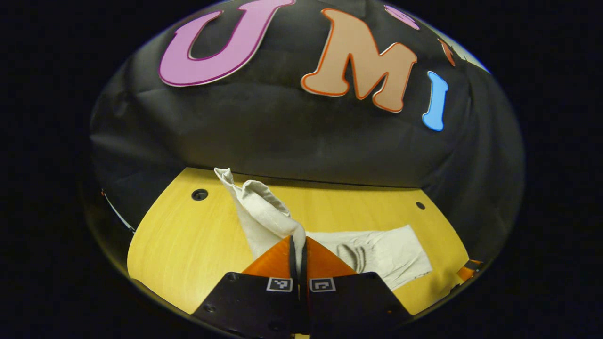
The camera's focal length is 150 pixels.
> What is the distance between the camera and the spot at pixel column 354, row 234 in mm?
around 346 mm
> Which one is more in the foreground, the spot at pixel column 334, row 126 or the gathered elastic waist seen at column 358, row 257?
the gathered elastic waist seen at column 358, row 257
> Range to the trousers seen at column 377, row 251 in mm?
around 289 mm
